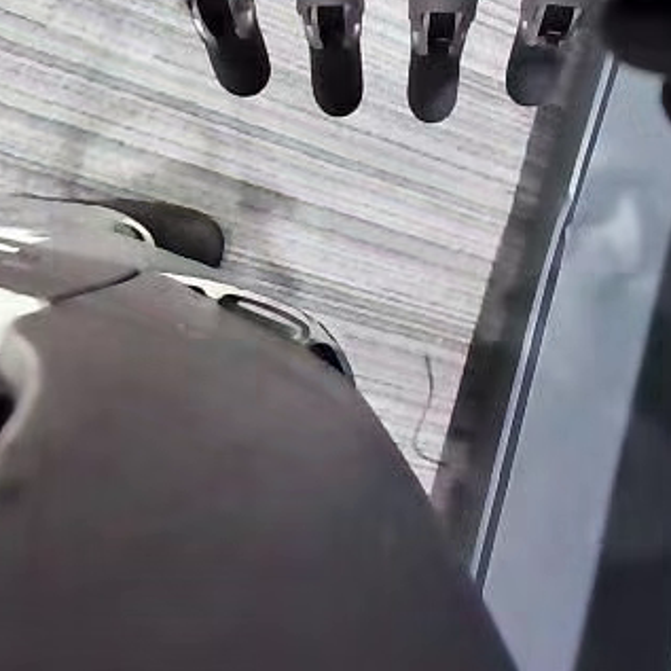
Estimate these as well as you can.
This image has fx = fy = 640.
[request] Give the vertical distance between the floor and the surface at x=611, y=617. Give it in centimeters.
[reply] It's 13.6 centimeters up.
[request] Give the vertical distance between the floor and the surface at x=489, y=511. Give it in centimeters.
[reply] It's 13.2 centimeters up.
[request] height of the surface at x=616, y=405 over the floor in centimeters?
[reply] Its height is 12.7 centimeters.
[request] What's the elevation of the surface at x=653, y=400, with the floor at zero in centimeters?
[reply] It's 12.6 centimeters up.
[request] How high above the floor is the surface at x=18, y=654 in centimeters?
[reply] It's 52.3 centimeters up.
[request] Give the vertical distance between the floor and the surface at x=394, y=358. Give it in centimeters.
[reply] It's 0.0 centimeters up.
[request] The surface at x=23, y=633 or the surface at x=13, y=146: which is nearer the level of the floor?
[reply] The surface at x=13, y=146 is lower.
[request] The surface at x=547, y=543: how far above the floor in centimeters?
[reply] It's 13.3 centimeters up.
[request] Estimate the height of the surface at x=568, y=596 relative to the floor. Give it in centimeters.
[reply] It's 13.5 centimeters up.
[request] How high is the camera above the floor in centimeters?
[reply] The camera is at 59.2 centimeters.
